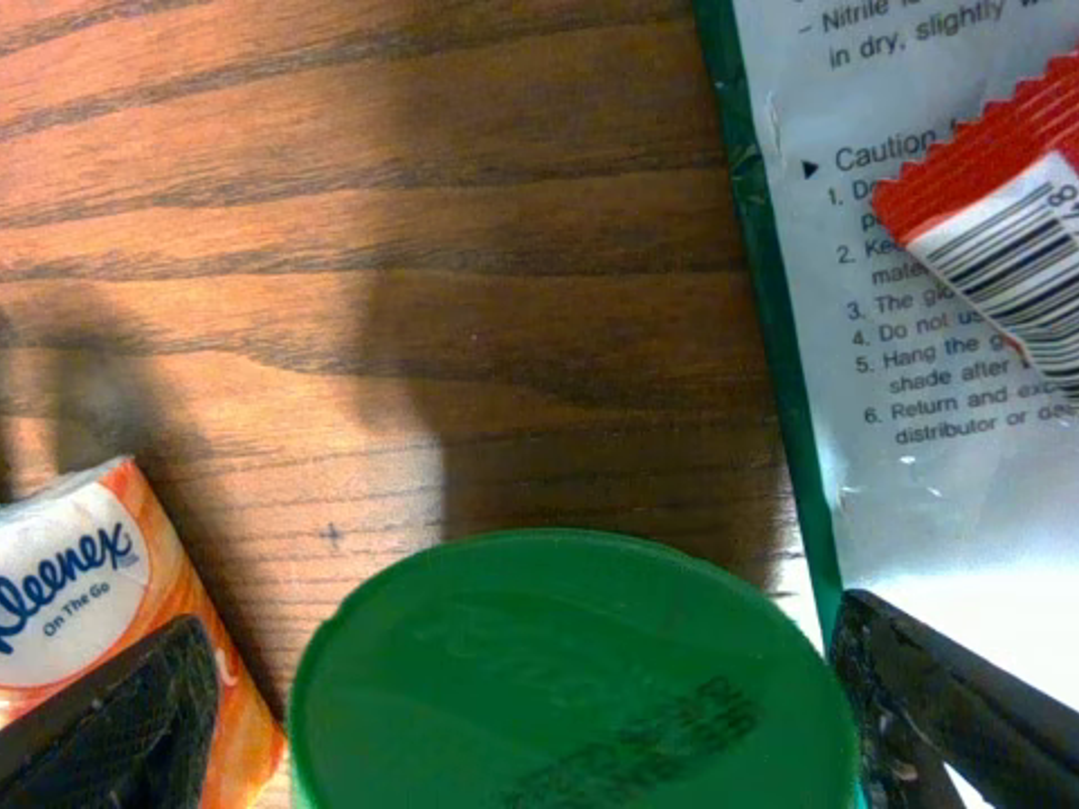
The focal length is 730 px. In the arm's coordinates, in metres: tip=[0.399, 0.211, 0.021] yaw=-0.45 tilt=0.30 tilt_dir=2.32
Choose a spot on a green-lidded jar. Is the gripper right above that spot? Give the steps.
Green-lidded jar: at (569, 675)
Where the gripper would land: (503, 668)
Offset right in the picture ~ 0.010 m
Offset up in the picture ~ 0.011 m
Picture right, in the arm's axes = (cos(yaw), sin(yaw)) = (cos(-0.45), sin(-0.45)) = (0.900, -0.435)
Picture up, in the arm's axes = (-sin(yaw), cos(yaw)) = (0.435, 0.900)
Move = offset right * picture right + offset up * picture up = 0.010 * (0.900, -0.435) + 0.011 * (0.435, 0.900) = (0.014, 0.006) m
New position = tip + move = (0.399, 0.211) + (0.014, 0.006) = (0.413, 0.217) m
Length of the move = sqrt(0.014**2 + 0.006**2) = 0.015 m
Lined up (within 0.02 m)? 0.015 < 0.02, so yes
